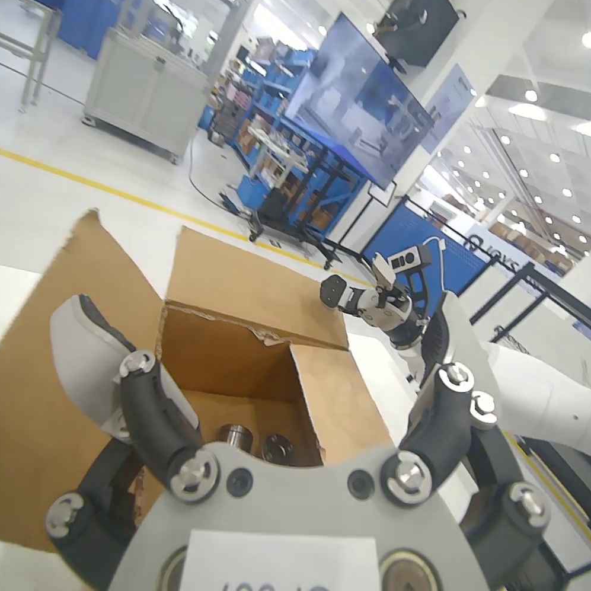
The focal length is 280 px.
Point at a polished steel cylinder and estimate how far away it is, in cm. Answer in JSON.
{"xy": [235, 435], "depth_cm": 36.3}
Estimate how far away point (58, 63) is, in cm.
353.5
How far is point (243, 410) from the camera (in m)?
0.456
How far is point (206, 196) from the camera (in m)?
2.853
